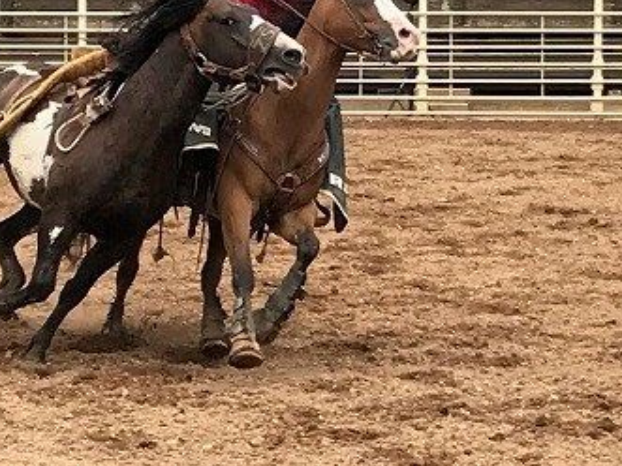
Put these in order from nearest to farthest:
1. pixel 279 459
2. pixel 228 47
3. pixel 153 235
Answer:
1. pixel 279 459
2. pixel 228 47
3. pixel 153 235

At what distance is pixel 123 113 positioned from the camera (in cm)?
836

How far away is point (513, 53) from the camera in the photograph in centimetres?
2282

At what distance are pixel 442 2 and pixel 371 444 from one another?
54.0 ft

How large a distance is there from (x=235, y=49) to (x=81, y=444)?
73.0 inches

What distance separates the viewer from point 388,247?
12.5 meters

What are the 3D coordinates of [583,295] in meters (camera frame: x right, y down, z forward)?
(1.31, 0.30, 10.58)

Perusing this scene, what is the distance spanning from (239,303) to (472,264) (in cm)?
358

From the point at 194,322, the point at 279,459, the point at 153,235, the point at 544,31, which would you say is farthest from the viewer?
the point at 544,31

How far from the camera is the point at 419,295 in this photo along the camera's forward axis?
10621 mm

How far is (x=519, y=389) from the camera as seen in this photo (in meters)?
8.05

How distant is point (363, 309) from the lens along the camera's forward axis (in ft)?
33.4

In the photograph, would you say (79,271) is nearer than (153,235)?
Yes

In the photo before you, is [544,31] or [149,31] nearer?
[149,31]

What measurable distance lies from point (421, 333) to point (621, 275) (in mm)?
2175

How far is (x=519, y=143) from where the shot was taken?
18849 mm

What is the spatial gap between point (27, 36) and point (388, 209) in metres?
11.1

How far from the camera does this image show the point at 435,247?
12.5 metres

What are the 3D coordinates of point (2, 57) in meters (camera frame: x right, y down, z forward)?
(-3.43, -1.96, 24.28)

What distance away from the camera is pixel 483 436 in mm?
7174

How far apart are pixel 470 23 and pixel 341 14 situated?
47.7 ft

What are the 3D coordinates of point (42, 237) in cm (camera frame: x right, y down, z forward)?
(-104, 2, 849)

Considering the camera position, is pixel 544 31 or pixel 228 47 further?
pixel 544 31
